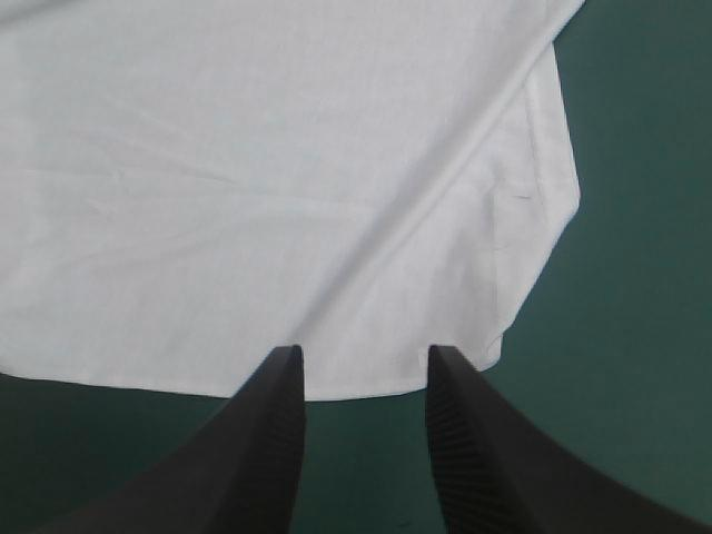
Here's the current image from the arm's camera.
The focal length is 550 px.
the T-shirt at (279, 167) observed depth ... 36.5 centimetres.
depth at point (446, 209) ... 35.7 centimetres.
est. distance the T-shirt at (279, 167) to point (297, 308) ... 9.4 centimetres.
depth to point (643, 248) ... 34.9 centimetres.
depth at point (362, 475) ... 33.3 centimetres.
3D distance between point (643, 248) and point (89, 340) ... 35.3 centimetres.
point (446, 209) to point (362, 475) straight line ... 17.3 centimetres.
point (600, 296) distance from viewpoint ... 34.5 centimetres.
